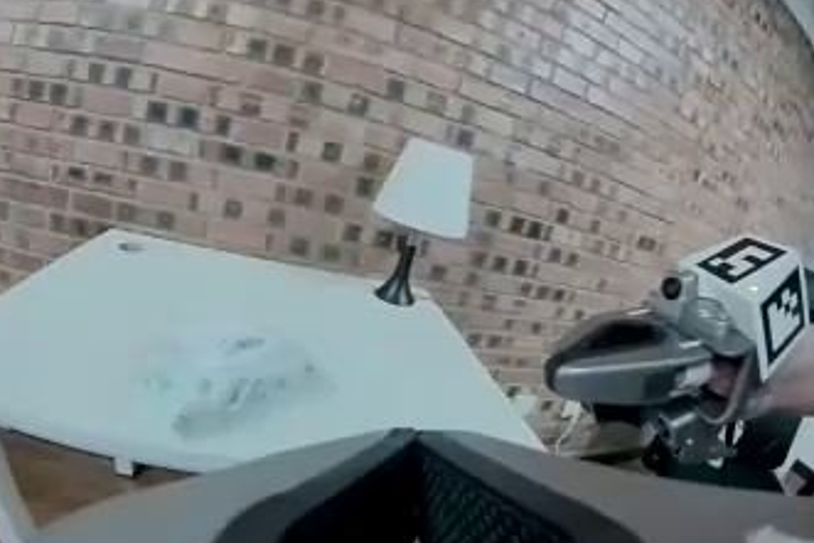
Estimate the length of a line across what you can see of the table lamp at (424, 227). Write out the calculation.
Real size ≈ 17.2 cm
Edges: (375, 211), (457, 238)
Size in the image = √((457 − 375)² + (238 − 211)²) = 86 px
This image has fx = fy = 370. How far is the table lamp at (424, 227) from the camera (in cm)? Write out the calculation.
Depth = focal length × real size ÷ size in the image = 370 × 17.2 ÷ 86 = 74.0 cm
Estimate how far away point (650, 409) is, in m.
0.231
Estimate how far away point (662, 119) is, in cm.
102.2
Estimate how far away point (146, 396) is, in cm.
34.8
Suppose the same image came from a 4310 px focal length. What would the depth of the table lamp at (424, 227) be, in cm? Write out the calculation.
Depth = focal length × real size ÷ size in the image = 4310 × 17.2 ÷ 86 = 862.0 cm
